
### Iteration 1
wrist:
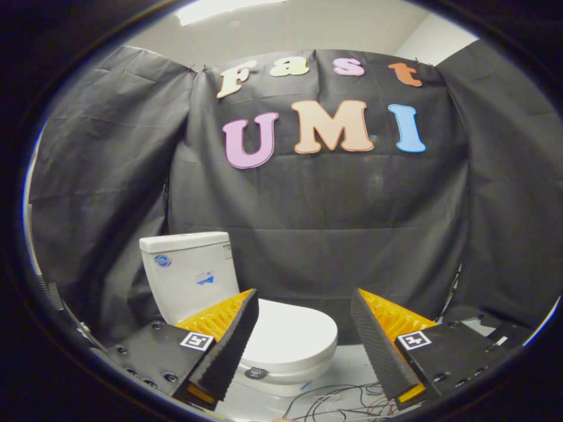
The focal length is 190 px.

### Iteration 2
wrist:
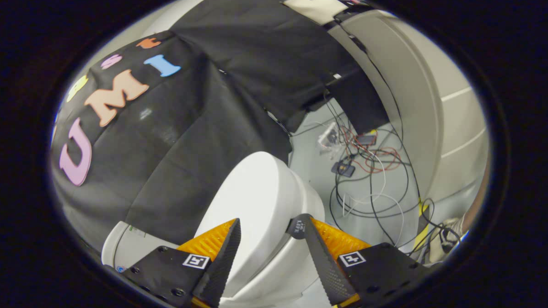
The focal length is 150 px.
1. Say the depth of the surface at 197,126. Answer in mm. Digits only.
724
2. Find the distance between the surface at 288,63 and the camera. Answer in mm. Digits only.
881
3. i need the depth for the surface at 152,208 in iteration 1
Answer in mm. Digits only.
853
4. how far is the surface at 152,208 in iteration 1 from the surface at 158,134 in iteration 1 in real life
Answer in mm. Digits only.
454
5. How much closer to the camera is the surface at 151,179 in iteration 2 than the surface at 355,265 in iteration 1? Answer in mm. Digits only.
283
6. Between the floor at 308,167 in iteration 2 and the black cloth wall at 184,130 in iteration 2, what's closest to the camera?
black cloth wall
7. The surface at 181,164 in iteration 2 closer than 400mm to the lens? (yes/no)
no
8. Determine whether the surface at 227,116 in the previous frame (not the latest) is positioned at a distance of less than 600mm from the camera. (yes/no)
no
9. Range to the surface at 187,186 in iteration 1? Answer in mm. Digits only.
935
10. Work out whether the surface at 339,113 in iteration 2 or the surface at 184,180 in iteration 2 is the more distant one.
surface at 339,113 in iteration 2
